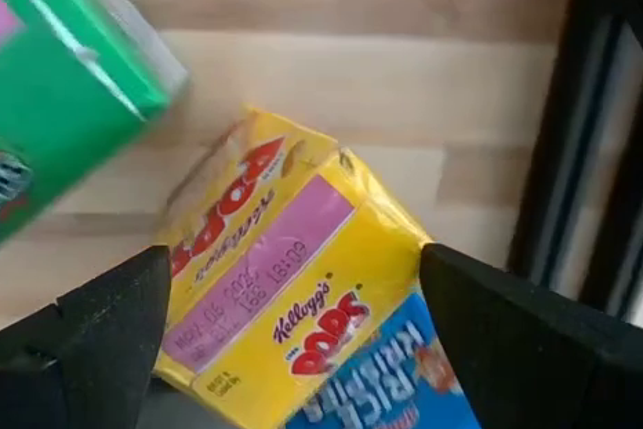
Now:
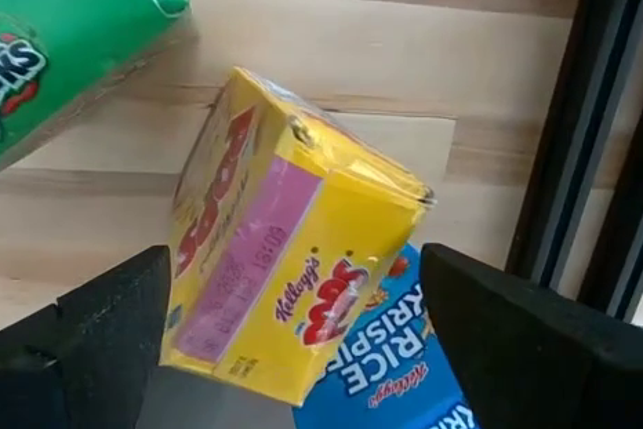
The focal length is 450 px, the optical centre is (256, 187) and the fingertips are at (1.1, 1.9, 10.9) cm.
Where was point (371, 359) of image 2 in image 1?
[366, 401]
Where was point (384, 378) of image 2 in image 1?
[377, 422]
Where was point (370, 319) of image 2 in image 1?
[363, 357]
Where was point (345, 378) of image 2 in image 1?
[341, 420]
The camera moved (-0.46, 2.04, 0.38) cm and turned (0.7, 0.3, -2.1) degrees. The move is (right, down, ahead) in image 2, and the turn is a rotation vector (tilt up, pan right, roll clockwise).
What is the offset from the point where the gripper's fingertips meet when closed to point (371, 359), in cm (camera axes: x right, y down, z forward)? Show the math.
Match in image 1: (366, 401)
Lens distortion: small
Corrected for the turn = (366, 401) rotated by (-0.7, -0.3, 2.1) degrees = (356, 411)
Shift in y = 411 - 359 = 52 px
Pixels from centre = 411 - 187 = 224 px
Depth = (focal length · move down - pixels from centre · move ahead) / shift = (450 · 2.04 - 224 · 0.38) / 52 = (918 - 85.12) / 52 = 832.88 / 52 = 16.0 cm
Right of the camera = (x - centre x) · depth / focal length = (371 - 256) · 16.0 / 450 = 4.1 cm
Down from the camera = (y - centre y) · depth / focal length = (359 - 187) · 16.0 / 450 = 6.1 cm
From the fingertips = (right, down, depth) - fingertips = (4.1, 6.1, 16.0) - (1.1, 1.9, 10.9) = (3.0, 4.2, 5.1) cm
Would closing now pinch that exact spot? no
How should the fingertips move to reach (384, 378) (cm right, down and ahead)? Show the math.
Match in image 1: (377, 422)
Lens distortion: small
Corrected for the turn = (377, 422) rotated by (-0.7, -0.3, 2.1) degrees = (366, 433)
Shift in y = 433 - 378 = 55 px
Pixels from centre = 433 - 187 = 246 px
Depth = (focal length · move down - pixels from centre · move ahead) / shift = (450 · 2.04 - 246 · 0.38) / 55 = (918 - 93.48) / 55 = 824.52 / 55 = 15.0 cm
Right of the camera = (x - centre x) · depth / focal length = (384 - 256) · 15.0 / 450 = 4.3 cm
Down from the camera = (y - centre y) · depth / focal length = (378 - 187) · 15.0 / 450 = 6.4 cm
From the fingertips = (right, down, depth) - fingertips = (4.3, 6.4, 15.0) - (1.1, 1.9, 10.9) = (3.2, 4.5, 4.1) cm
Would closing now pinch that exact spot? no
